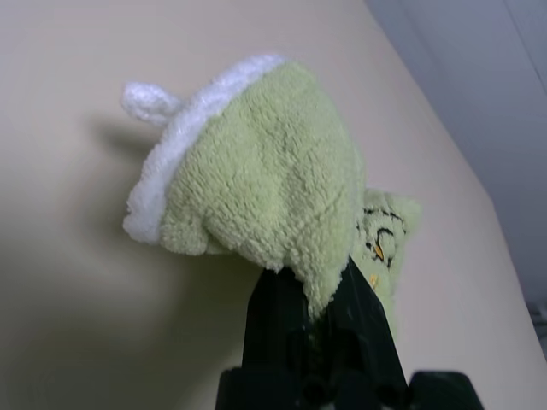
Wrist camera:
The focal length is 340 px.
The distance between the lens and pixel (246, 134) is 3.5 inches.
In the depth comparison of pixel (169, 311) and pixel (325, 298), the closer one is pixel (325, 298).
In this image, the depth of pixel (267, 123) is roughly 3.7 inches.
